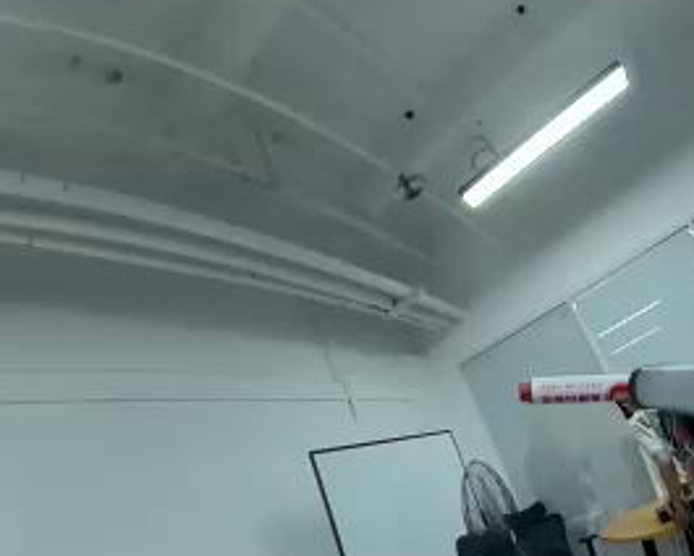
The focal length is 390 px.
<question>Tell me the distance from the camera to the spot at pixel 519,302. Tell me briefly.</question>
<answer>That's 3.23 m.</answer>
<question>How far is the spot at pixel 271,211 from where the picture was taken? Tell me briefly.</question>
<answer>The camera is 2.99 m from the spot at pixel 271,211.</answer>
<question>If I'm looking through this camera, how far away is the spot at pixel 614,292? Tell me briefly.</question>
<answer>2.81 m or so.</answer>
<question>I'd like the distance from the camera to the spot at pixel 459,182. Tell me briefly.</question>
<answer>Around 3.39 m.</answer>
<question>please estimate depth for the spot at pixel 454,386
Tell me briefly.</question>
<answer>It's roughly 3.38 m from the lens.</answer>
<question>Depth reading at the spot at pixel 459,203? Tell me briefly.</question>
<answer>Roughly 3.58 m from the viewpoint.</answer>
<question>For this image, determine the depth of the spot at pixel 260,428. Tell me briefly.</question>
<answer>Roughly 1.88 m.</answer>
